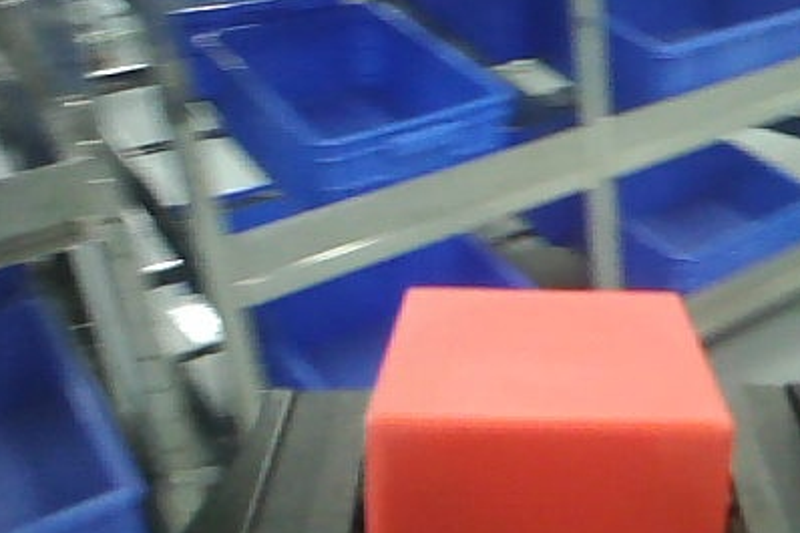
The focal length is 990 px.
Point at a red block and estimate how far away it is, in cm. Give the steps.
Pixel: (549, 449)
Edge pixels: (366, 495), (728, 495)
Size in the image = 728 - 366 = 362 px
Real size ≈ 3.1 cm
Distance = focal length * real size / size in the image = 990 * 3.1 / 362 = 8.5 cm
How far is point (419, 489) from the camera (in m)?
0.083
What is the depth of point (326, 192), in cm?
136.1
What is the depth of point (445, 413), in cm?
8.2
